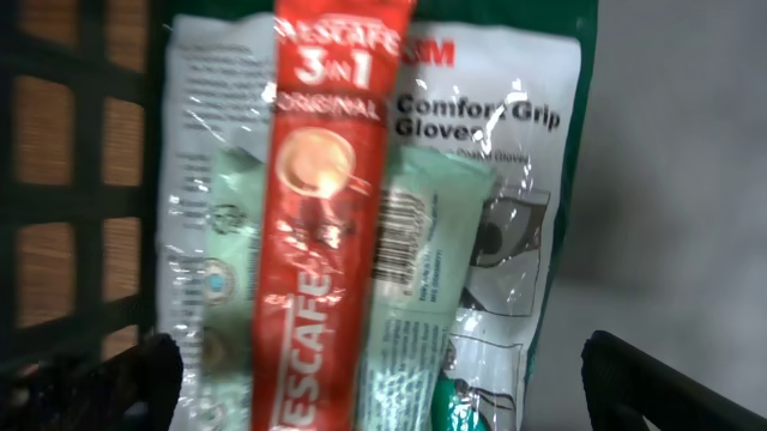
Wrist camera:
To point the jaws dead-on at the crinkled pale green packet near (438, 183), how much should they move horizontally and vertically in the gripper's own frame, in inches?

right by 0.6, up by 1.4

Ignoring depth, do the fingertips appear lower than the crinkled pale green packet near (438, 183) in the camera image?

yes

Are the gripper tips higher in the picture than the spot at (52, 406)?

yes

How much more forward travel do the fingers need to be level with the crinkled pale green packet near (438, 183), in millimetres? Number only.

22

